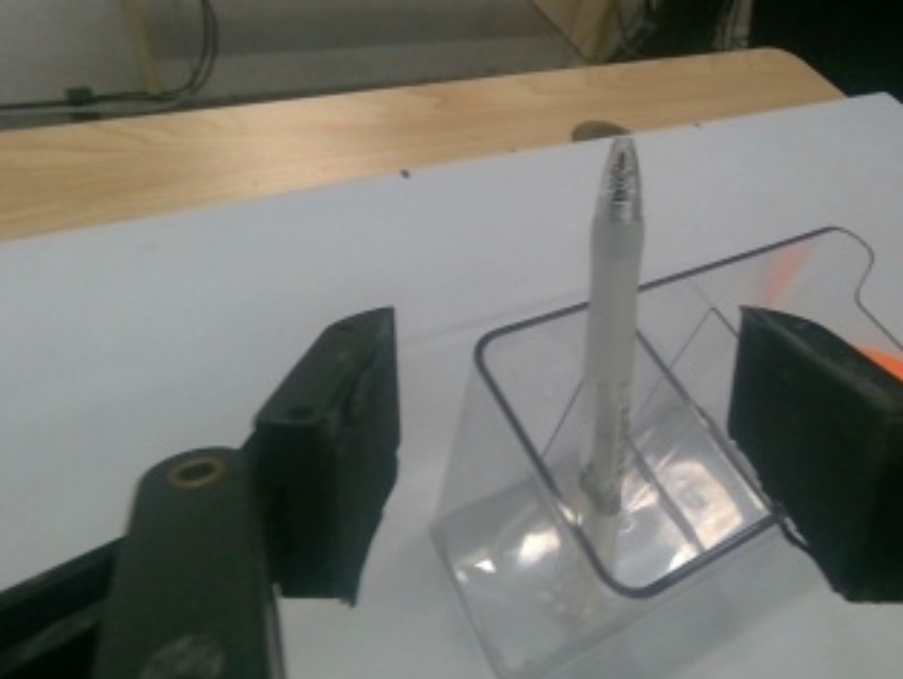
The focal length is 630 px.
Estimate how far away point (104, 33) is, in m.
1.481
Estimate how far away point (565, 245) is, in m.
0.310
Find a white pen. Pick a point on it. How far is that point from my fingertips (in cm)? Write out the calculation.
Where the fingertips would meet: at (559, 356), depth ≈ 11.2 cm
White pen: at (619, 205), depth ≈ 12.8 cm
Forward = object depth − fingertip depth = 12.8 − 11.2 = 1.6 cm
Right of the fingertips ≈ 1.4 cm
Down from the fingertips ≈ -3.1 cm
Total distance = √(forward² + right² + down²) = √(1.6² + 1.4² + (-3.1)²) = 3.8 cm
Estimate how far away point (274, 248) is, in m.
0.275
